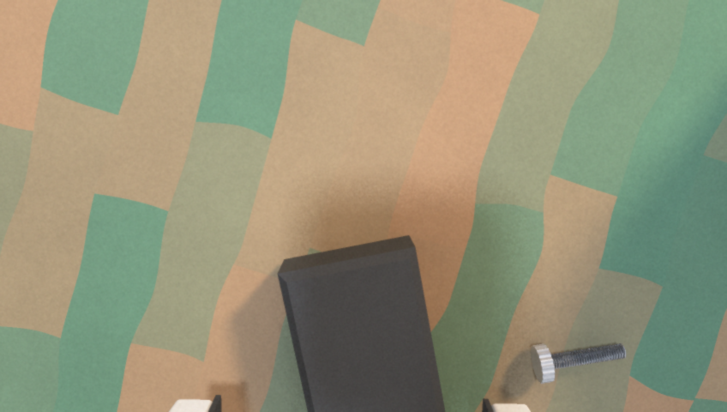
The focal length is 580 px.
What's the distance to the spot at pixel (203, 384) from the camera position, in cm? 11.5 centimetres
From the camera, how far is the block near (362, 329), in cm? 10.0 centimetres
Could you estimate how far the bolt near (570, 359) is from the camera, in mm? 111 millimetres
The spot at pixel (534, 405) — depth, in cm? 11.7 centimetres
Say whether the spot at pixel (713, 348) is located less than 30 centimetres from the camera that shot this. Yes
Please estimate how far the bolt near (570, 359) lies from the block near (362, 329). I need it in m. 0.042 metres
